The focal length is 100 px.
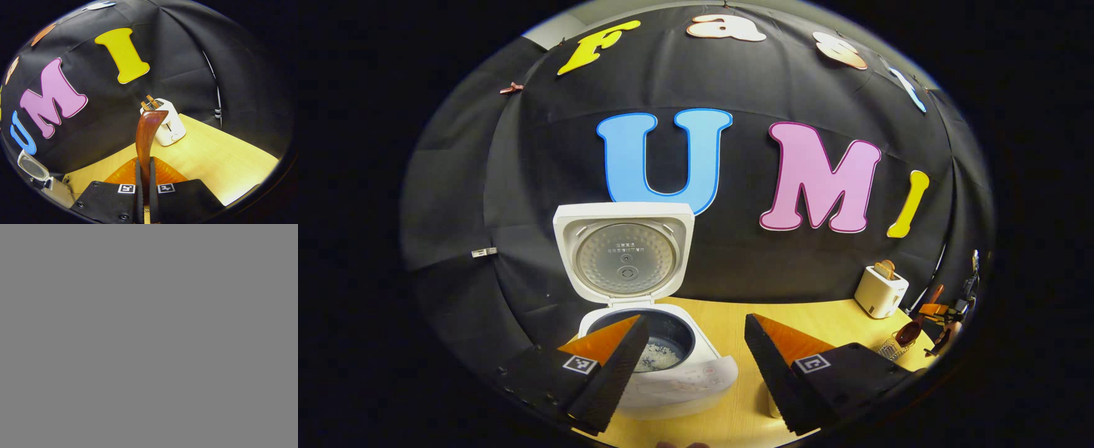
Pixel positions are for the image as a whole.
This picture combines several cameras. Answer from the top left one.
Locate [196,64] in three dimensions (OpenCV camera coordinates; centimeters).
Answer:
(23.8, -26.5, 39.7)

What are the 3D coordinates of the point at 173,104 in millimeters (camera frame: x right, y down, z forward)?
(135, -43, 521)

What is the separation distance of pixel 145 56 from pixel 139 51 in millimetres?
38

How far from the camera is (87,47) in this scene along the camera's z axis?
0.882 feet

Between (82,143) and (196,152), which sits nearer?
(196,152)

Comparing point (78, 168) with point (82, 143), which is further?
point (78, 168)

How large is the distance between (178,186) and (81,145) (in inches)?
21.34

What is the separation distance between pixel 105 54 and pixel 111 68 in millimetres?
84

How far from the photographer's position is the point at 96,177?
14.05 inches

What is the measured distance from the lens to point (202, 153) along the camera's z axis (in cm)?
25.8

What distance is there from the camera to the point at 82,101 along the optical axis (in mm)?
344

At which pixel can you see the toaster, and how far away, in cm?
[167,124], 33.4 cm

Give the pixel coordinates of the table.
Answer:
(222, 155)

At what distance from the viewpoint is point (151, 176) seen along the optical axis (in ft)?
0.273

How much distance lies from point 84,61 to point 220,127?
2.781ft

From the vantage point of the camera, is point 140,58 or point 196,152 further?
point 140,58

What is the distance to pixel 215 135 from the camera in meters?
0.289

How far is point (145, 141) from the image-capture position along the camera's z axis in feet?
0.343

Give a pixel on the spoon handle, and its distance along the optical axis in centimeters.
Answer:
[147,137], 10.4 centimeters

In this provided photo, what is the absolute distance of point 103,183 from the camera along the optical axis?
0.188 ft
